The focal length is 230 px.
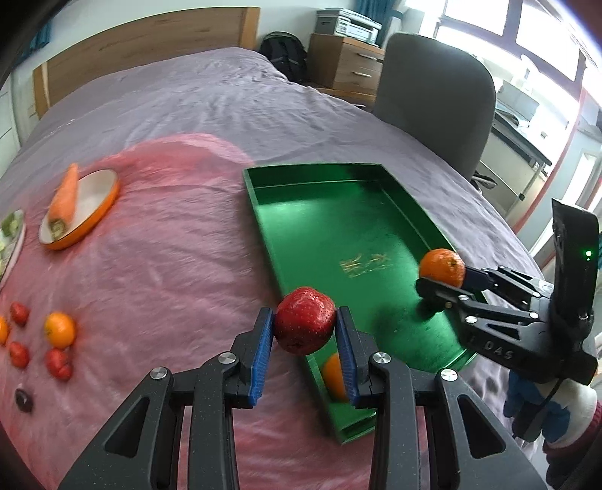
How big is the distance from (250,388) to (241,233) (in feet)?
0.626

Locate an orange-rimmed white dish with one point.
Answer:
(96, 205)

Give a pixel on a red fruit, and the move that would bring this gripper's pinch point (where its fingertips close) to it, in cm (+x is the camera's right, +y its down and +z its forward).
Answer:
[304, 325], offset (0.2, -0.1, -2.5)

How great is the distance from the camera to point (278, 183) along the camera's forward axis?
302 mm

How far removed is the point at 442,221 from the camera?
1.031 ft

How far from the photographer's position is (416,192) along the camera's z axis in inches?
13.92

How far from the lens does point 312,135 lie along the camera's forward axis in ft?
1.414

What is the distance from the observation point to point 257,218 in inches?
8.64

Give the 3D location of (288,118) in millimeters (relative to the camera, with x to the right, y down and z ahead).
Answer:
(-33, -328, 489)

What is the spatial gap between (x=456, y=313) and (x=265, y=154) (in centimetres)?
35.5

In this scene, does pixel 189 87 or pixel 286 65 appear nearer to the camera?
pixel 189 87

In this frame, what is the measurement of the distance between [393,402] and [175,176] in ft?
1.110

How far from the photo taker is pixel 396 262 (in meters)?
0.254

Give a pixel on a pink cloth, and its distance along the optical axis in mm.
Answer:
(158, 264), 191 mm

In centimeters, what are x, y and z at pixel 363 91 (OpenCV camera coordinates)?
(45.5, -121.1, 136.3)

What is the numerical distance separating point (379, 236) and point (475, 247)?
178mm

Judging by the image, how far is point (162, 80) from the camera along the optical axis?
64.3cm

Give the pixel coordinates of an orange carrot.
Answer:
(64, 198)

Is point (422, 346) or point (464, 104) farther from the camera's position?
point (464, 104)

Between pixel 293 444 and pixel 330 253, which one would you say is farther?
pixel 330 253

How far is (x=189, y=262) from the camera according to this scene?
7.84 inches
